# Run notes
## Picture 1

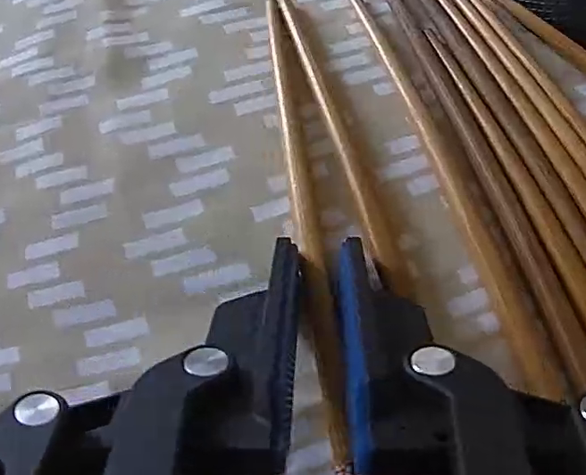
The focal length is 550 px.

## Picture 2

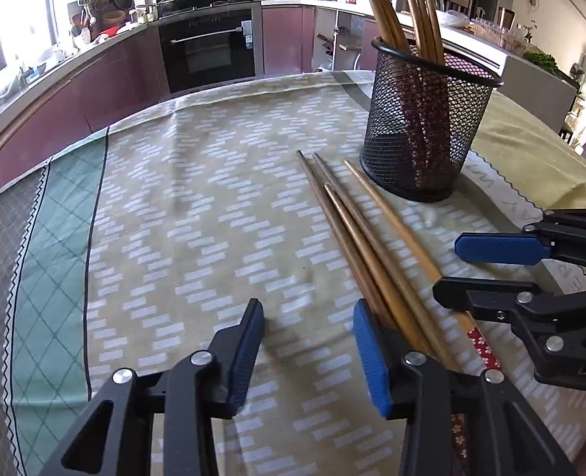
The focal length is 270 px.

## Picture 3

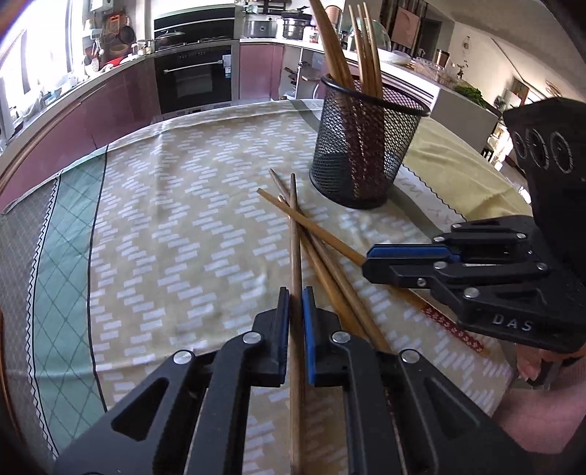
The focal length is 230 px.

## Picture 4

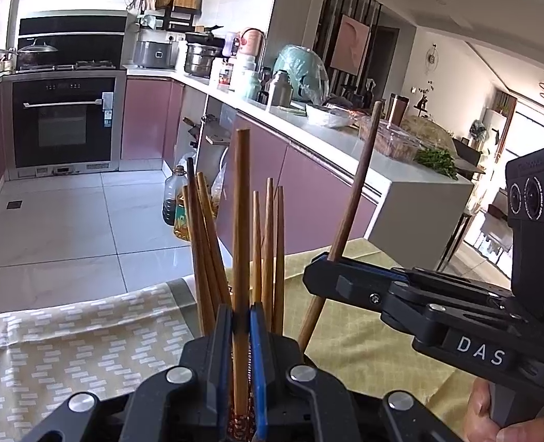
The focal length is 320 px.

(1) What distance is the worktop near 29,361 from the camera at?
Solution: 208 millimetres
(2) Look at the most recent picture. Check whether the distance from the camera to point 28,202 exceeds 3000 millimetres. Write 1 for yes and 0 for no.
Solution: 0
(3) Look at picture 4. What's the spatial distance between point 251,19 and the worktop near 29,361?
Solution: 2001 millimetres
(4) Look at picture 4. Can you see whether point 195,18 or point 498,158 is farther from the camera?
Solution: Point 498,158
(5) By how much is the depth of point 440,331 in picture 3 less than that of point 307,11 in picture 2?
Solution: 1451 millimetres
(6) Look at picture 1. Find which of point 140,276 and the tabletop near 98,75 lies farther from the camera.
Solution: The tabletop near 98,75
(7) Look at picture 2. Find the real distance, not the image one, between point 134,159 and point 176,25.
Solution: 2143 millimetres
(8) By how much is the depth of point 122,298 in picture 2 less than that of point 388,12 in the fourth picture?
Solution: 3283 millimetres
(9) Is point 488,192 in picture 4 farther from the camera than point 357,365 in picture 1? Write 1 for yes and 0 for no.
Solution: 1
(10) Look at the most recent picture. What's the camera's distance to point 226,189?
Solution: 1473 millimetres
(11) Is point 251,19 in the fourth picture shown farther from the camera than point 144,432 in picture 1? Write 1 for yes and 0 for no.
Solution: 1
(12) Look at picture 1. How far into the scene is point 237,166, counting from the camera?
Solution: 147 millimetres
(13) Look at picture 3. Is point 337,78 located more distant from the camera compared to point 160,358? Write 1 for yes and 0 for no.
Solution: 1
